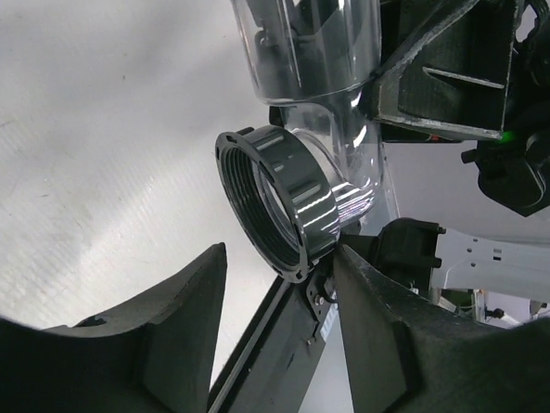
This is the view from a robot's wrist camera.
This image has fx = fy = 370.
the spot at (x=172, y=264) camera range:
296 mm
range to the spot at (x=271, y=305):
419 mm
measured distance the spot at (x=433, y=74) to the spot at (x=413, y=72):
10 mm
